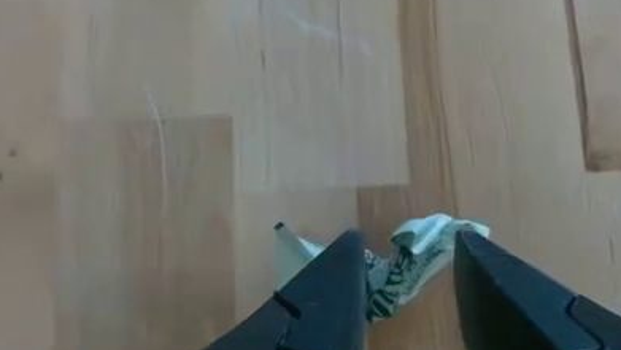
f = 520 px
**What is the depth value of the point at column 401, row 171?
(1) 21.5 cm
(2) 12.6 cm**
2

**Compared with the point at column 370, row 40, is the point at column 458, row 258 farther from the camera?
(1) Yes
(2) No**
2

**Need depth of the point at column 215, row 183 from the camera.
(1) 26.4 cm
(2) 6.5 cm
(3) 13.1 cm**
3

**quick check: the point at column 305, row 291 or the point at column 186, row 167 closer to cam?
(1) the point at column 186, row 167
(2) the point at column 305, row 291**
2

**Give me the depth of the point at column 586, row 42.
(1) 2.5 cm
(2) 4.2 cm
(3) 12.5 cm
(4) 7.3 cm**
3

